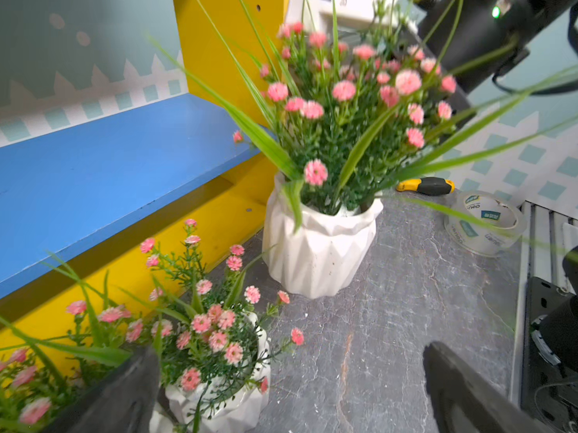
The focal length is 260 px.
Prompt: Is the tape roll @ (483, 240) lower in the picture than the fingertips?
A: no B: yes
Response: A: no

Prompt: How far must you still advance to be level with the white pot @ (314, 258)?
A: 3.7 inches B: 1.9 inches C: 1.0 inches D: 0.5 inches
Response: A: 3.7 inches

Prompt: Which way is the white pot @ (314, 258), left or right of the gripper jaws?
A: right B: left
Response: A: right

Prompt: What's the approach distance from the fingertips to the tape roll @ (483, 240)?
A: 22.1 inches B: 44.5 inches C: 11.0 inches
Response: C: 11.0 inches

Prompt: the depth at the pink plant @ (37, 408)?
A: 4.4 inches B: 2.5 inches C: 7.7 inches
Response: A: 4.4 inches

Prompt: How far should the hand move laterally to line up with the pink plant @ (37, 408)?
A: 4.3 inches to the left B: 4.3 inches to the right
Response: A: 4.3 inches to the left

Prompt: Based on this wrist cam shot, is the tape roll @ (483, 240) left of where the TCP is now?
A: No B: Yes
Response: A: No

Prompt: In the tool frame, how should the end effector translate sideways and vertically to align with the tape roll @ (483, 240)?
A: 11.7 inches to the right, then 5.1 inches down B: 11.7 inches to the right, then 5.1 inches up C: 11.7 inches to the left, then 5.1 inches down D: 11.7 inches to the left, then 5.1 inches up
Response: A: 11.7 inches to the right, then 5.1 inches down

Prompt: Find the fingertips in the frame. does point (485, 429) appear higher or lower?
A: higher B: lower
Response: B: lower

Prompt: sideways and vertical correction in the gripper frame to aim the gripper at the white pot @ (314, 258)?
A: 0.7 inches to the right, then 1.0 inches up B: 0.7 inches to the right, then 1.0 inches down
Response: B: 0.7 inches to the right, then 1.0 inches down

